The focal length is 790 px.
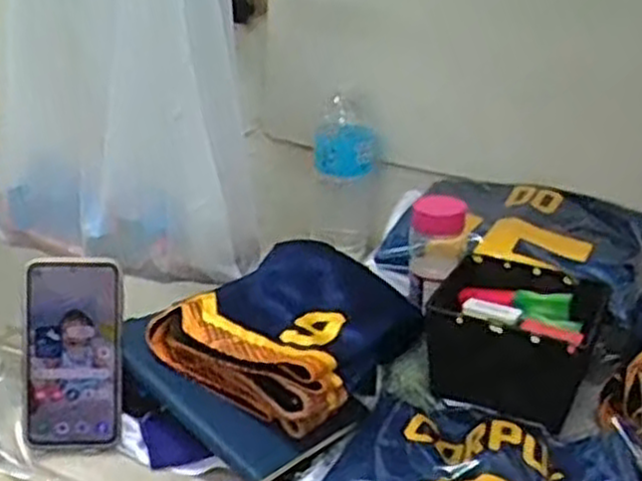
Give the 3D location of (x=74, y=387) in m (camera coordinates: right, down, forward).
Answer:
(-0.212, 0.126, 0.674)

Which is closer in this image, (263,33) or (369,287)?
(369,287)

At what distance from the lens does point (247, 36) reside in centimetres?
113.8

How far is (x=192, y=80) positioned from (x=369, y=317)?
0.275m

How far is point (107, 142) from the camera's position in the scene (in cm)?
77.9

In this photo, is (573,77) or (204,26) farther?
(573,77)

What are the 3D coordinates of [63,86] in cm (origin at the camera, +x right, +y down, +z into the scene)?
(-25.7, -15.3, 78.0)

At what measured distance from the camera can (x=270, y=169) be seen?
1.184m

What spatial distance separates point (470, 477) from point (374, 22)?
2.310ft

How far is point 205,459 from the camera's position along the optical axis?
665 millimetres

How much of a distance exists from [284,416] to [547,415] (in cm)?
24.3

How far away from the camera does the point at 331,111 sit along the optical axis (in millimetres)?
1031

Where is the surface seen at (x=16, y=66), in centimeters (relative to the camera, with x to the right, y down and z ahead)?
(-31.0, -17.8, 79.5)

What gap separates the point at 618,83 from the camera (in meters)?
1.078

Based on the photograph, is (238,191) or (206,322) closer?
(206,322)

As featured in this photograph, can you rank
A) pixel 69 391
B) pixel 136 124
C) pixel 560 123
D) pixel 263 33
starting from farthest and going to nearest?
pixel 560 123 > pixel 263 33 > pixel 136 124 > pixel 69 391

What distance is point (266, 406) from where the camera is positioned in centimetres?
68.2

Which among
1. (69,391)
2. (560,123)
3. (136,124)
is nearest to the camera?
(69,391)

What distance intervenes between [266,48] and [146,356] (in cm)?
57.3

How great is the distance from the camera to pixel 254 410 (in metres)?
0.684

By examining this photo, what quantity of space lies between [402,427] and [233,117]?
13.20 inches

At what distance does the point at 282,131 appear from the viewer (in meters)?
1.157

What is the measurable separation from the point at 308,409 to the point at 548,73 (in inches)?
30.59
